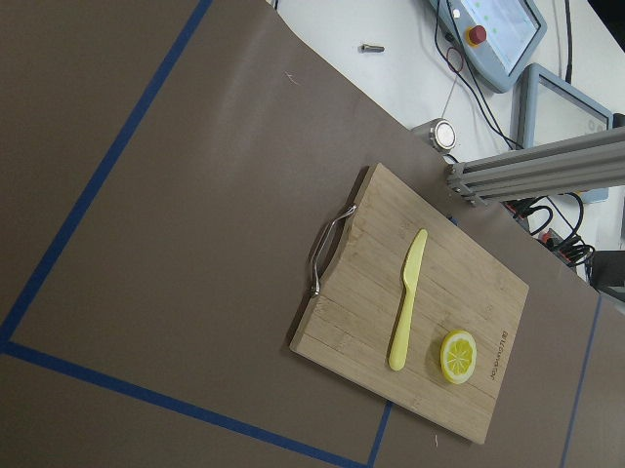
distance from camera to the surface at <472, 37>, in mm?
768 mm
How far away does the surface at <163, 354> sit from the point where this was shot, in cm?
41.1 cm
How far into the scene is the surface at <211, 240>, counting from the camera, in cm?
44.0 cm
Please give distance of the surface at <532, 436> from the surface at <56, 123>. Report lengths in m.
0.746 m
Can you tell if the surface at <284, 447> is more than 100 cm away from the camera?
No
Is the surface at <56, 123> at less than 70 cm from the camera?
Yes
